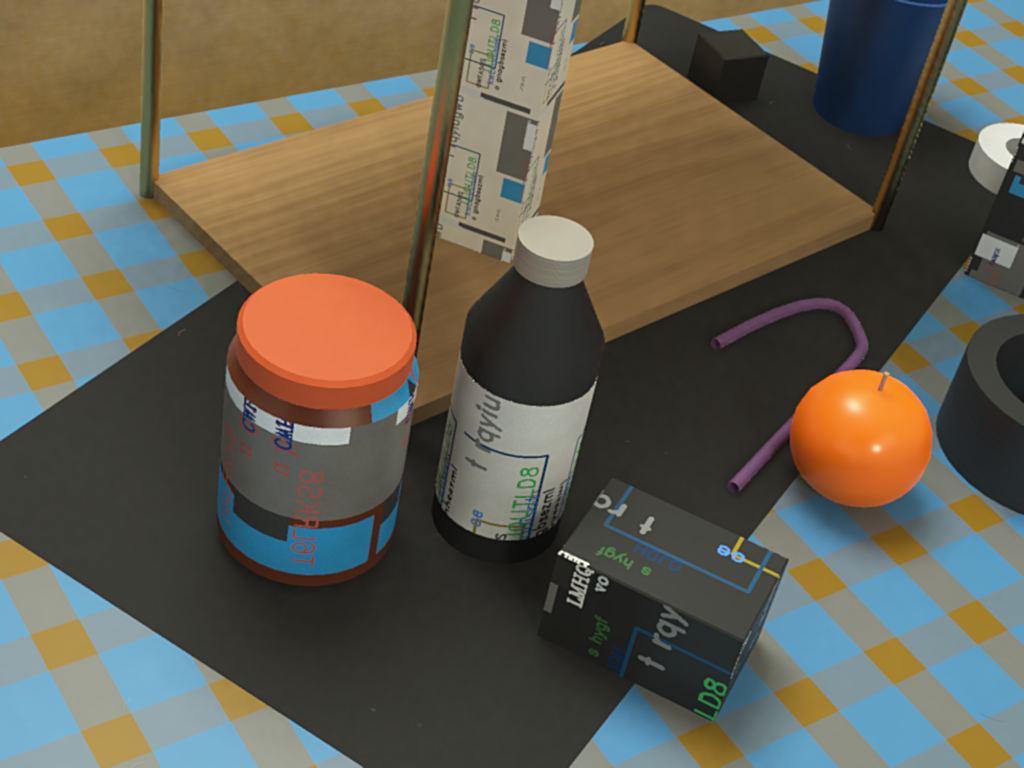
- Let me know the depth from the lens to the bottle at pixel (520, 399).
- 66.1cm.
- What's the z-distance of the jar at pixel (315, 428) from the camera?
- 62.9cm.
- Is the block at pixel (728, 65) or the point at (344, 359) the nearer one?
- The point at (344, 359).
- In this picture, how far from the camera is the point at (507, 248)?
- 86.9cm.
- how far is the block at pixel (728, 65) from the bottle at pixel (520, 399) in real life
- 45.5cm.
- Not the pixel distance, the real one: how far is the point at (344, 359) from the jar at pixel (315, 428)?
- 2.9cm.
